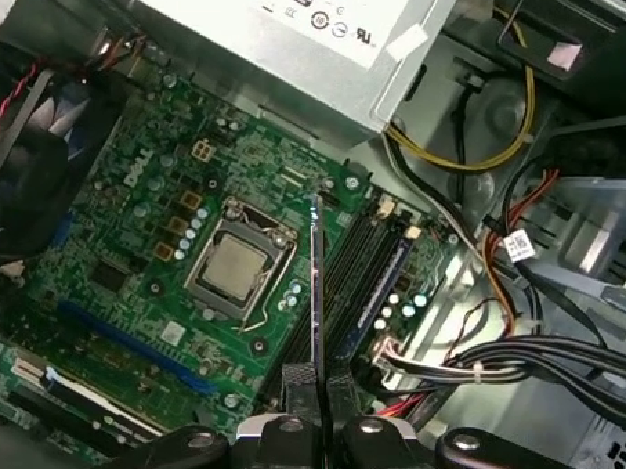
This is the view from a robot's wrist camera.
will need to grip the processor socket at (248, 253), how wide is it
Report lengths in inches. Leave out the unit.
2.0
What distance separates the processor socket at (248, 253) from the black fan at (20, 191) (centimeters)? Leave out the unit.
14.4
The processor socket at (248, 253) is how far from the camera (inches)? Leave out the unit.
13.3
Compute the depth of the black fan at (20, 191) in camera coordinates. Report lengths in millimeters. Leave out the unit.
236
